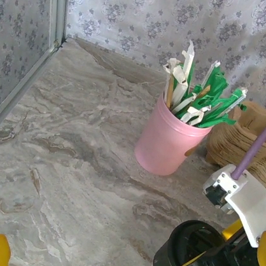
Query: Going 770 mm along the direction the fingers point: short of the pink cup at (167, 146) still?
Result: No
Query: Where does the pink cup at (167, 146) sit laterally compared with the fingertips?
Result: Right by 64 mm
